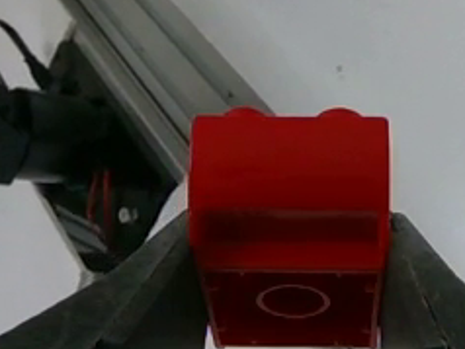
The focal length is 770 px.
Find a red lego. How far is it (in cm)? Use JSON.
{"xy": [288, 190], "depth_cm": 12.6}
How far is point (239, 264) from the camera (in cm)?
13.1
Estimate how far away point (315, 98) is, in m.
0.408
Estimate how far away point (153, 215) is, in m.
0.483
